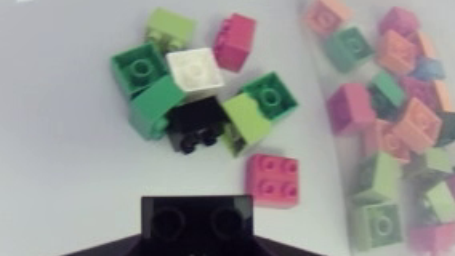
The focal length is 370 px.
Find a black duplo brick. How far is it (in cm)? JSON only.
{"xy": [197, 245], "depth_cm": 9.6}
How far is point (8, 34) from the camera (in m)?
0.25
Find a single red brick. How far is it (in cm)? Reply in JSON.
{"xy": [274, 178], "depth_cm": 23.1}
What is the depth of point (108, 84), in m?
0.25
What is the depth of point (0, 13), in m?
0.25
